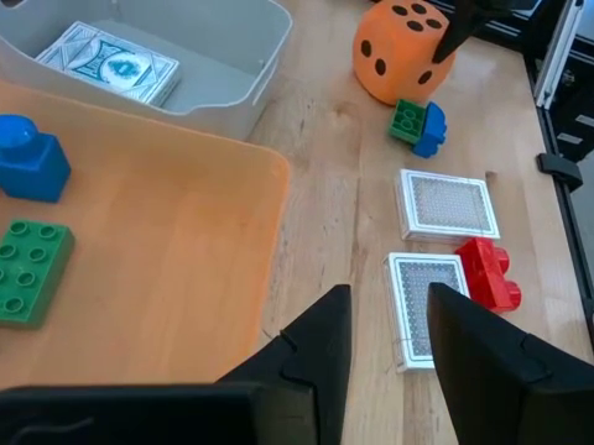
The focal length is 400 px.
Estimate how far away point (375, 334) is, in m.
0.303
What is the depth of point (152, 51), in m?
0.350
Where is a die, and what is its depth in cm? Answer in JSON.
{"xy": [402, 25], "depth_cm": 38.5}
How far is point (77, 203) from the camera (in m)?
0.288
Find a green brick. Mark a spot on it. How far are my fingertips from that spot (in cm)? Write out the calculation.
Where the fingertips would meet: pixel (386, 296), depth: about 11.0 cm
Green brick: pixel (12, 297), depth: about 23.0 cm
Forward = object depth - fingertip depth = 23.0 - 11.0 = 12.0 cm
Right of the fingertips: about -20.6 cm
Down from the fingertips: about 2.2 cm
Distance = sqrt(forward^2 + right^2 + down^2) = sqrt(12.0^2 + (-20.6)^2 + 2.2^2) = 23.9 cm
